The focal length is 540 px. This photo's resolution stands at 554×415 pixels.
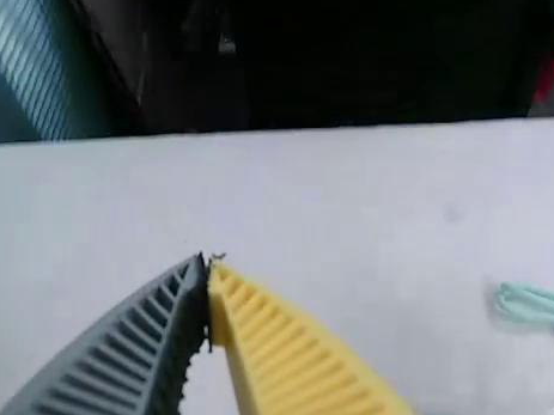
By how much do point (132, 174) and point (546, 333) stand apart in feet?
1.25

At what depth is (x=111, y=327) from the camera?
0.10m

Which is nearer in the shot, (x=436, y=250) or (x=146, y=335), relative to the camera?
(x=146, y=335)

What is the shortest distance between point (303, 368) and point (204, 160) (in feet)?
1.46

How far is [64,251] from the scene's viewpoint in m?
0.48

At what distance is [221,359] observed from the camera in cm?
41.6

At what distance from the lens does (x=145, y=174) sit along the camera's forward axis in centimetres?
52.7

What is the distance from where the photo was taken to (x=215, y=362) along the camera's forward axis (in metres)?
0.41

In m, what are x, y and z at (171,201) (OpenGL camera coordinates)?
(-0.100, 0.006, -0.506)

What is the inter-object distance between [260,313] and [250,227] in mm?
371

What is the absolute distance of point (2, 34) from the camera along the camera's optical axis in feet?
3.17

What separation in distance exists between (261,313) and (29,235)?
44.5 centimetres

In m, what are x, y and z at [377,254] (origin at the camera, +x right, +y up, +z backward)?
(0.084, -0.039, -0.460)

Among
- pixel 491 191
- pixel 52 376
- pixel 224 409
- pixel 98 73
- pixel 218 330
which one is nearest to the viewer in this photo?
pixel 52 376

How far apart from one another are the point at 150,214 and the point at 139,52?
1.33 meters

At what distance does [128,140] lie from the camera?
0.56 m

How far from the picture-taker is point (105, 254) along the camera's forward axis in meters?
0.48

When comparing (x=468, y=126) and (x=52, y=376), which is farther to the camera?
(x=468, y=126)

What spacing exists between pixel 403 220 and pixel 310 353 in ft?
1.28

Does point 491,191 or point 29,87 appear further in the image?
point 29,87

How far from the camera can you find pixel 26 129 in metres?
1.03

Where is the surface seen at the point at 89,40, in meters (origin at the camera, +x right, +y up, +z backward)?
(-0.480, 0.428, -1.345)

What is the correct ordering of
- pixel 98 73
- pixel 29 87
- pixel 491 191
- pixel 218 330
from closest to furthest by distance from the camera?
pixel 218 330
pixel 491 191
pixel 29 87
pixel 98 73
